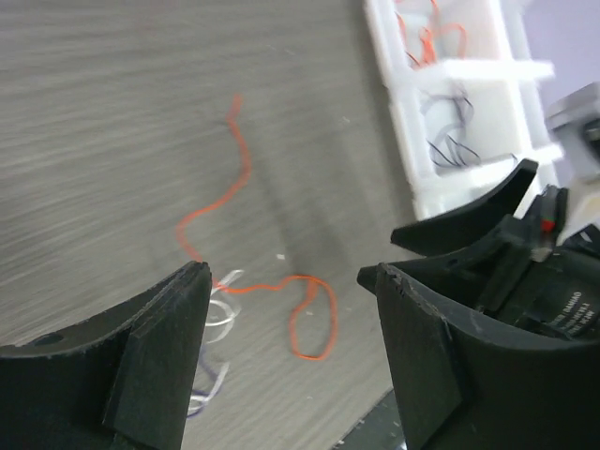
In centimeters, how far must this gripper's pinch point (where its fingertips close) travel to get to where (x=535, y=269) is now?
13.0

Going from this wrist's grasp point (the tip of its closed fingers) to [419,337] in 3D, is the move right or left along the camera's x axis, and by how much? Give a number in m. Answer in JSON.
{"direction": "right", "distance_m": 0.035}

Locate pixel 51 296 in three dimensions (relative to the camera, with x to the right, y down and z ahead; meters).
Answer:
(-0.163, 0.045, 0.237)

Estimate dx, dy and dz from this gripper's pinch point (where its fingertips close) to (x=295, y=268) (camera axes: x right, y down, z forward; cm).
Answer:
(-0.2, 2.1, 19.7)

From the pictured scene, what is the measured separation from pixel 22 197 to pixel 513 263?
0.29 m

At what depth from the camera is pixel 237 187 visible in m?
0.32

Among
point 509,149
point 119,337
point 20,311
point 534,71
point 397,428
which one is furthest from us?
point 534,71

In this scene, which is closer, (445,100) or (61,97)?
(61,97)

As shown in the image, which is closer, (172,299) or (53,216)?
(172,299)

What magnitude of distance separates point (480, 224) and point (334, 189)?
0.15 metres

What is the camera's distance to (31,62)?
9.54 inches

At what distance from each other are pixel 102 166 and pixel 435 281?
0.24 m

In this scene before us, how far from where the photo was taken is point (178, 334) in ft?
0.35

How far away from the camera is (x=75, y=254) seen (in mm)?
247

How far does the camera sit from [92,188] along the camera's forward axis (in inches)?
10.09

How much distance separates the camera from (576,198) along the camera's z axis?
19.1cm

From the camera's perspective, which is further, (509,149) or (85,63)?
(509,149)

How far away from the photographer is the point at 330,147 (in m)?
0.38

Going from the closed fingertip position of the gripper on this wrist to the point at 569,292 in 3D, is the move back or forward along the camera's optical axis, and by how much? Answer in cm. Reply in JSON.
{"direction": "forward", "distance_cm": 4.7}

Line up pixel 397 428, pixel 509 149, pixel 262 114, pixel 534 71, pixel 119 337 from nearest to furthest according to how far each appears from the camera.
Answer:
1. pixel 119 337
2. pixel 262 114
3. pixel 397 428
4. pixel 509 149
5. pixel 534 71

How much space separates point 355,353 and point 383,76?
0.990 feet

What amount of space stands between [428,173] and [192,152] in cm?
25.2

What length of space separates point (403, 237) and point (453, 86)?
0.842 feet

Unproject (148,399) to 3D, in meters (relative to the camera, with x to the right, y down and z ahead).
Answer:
(-0.036, 0.041, 0.087)

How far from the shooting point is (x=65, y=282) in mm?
242

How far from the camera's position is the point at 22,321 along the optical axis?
0.746 ft

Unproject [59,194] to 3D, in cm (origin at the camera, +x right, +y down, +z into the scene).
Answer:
(-16.2, -2.2, 24.5)
